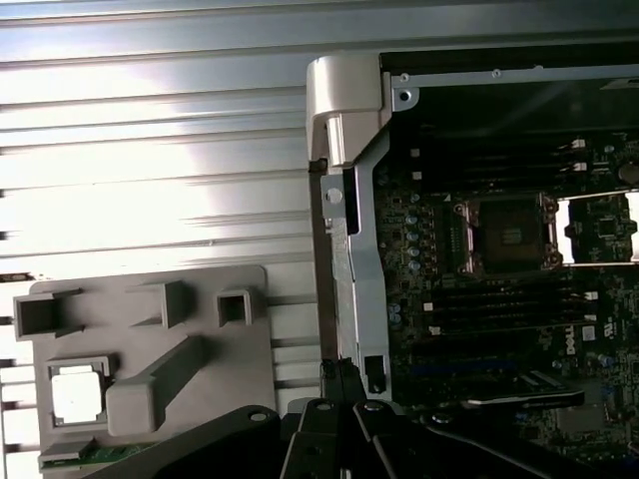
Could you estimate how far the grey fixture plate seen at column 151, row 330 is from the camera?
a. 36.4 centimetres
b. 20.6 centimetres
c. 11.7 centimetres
a. 36.4 centimetres
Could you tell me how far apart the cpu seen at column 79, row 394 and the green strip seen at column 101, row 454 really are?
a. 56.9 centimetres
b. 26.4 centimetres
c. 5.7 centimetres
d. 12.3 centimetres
c. 5.7 centimetres
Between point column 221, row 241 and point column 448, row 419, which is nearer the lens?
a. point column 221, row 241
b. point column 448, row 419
b. point column 448, row 419
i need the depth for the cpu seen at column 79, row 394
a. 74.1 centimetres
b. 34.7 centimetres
b. 34.7 centimetres
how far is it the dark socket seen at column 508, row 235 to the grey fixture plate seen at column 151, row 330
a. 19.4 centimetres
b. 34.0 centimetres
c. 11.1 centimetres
b. 34.0 centimetres
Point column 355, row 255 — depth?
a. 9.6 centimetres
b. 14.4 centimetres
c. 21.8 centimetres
c. 21.8 centimetres
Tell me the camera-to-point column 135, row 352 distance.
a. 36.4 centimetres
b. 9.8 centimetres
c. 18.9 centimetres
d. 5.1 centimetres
a. 36.4 centimetres
